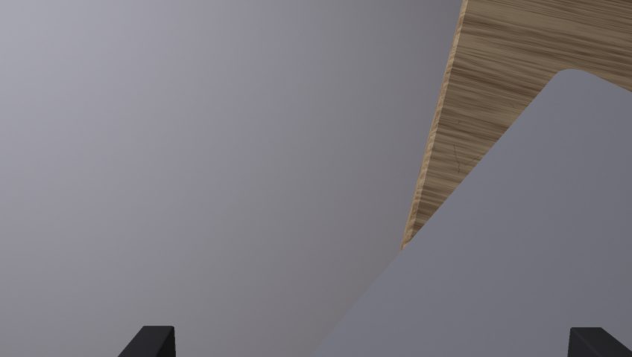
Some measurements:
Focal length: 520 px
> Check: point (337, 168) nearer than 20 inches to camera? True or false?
False
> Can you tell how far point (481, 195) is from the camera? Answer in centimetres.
22.3 centimetres
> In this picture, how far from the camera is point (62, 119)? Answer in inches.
49.7 inches
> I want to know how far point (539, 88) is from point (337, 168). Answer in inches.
36.8 inches
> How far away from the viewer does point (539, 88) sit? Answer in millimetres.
273 millimetres
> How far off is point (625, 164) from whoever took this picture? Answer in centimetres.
23.9 centimetres
